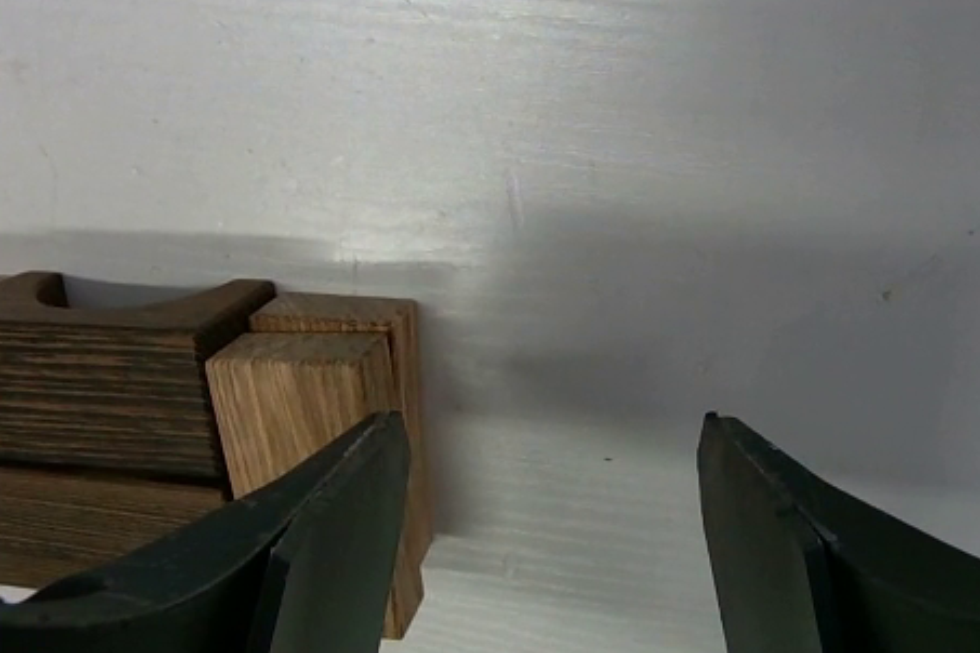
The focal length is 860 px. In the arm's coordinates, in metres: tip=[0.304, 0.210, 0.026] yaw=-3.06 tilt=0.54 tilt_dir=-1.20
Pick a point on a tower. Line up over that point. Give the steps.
Tower: pixel (124, 427)
Where the gripper would land: (569, 380)
Gap right in the image ≈ -0.079 m
Gap up in the image ≈ -0.002 m
Image right, in the arm's axes = (cos(yaw), sin(yaw)) = (cos(-3.06), sin(-3.06)) = (-0.997, -0.082)
Image up, in the arm's axes = (-sin(yaw), cos(yaw)) = (0.082, -0.997)
Move = gap right * image right + gap up * image up = -0.079 * (-0.997, -0.082) + (-0.002) * (0.082, -0.997) = (0.079, 0.008) m
New position = tip + move = (0.304, 0.210) + (0.079, 0.008) = (0.383, 0.218) m
Length of the move = sqrt(0.079^2 + 0.008^2) = 0.079 m
Lined up to begin with (within 0.02 m)? 0.079 >= 0.02, so no
